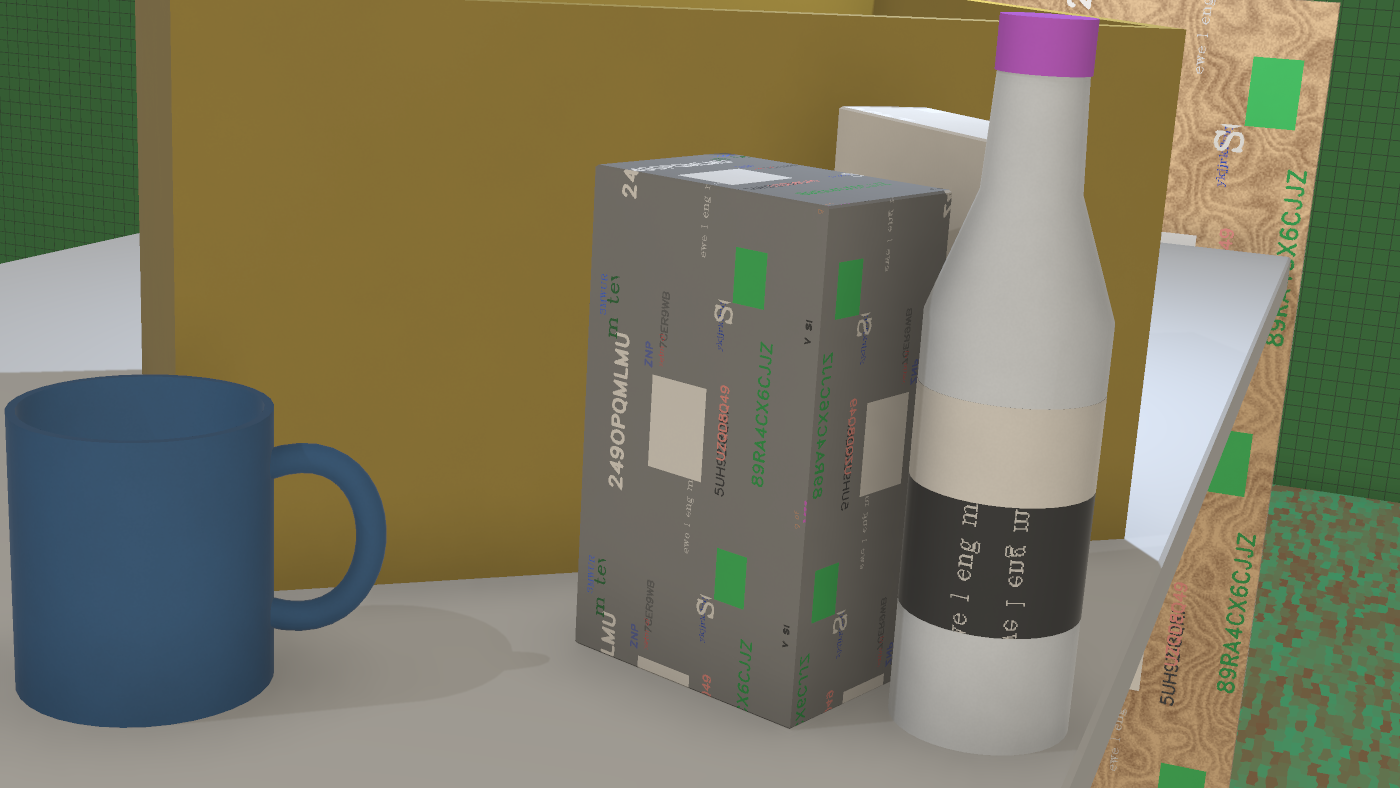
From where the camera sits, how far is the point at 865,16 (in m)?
0.71

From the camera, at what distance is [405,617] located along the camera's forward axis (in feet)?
2.23

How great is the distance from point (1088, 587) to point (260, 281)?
0.35m

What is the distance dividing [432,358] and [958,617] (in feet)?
0.74

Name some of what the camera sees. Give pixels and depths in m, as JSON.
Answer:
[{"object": "mug", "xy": [159, 546], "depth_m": 0.566}]

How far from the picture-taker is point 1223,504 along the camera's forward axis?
163.3 cm

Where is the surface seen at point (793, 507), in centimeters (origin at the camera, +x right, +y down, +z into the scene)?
(3.0, 3.6, 58.8)

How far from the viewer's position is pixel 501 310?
0.70 metres

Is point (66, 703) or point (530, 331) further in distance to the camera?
point (530, 331)

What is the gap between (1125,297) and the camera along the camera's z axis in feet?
2.57

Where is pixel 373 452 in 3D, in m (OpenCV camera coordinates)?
(-0.122, 0.022, 0.695)

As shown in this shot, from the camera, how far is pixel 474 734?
0.59 meters

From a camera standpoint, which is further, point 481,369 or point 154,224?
point 154,224

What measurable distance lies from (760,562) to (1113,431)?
256 millimetres

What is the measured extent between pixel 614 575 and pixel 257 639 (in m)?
0.12

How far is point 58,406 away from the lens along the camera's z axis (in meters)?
0.61

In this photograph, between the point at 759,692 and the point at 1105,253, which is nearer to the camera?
the point at 759,692

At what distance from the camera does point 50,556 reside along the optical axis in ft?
1.86
